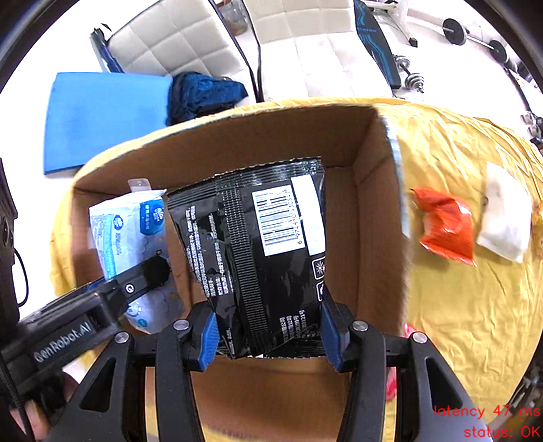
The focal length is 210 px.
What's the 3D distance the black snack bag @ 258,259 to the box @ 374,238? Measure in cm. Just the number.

9.1

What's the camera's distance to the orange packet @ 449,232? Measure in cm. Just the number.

13.4

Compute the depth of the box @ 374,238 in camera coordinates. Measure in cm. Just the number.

13.5

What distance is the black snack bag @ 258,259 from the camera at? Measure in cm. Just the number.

9.0

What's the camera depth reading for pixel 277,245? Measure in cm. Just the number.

9.0

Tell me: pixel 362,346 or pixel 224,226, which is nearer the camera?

pixel 362,346

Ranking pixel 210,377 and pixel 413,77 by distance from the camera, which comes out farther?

pixel 413,77

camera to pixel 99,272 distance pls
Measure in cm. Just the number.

20.1

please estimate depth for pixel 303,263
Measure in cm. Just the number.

9.1

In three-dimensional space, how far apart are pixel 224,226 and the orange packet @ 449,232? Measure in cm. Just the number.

18.1

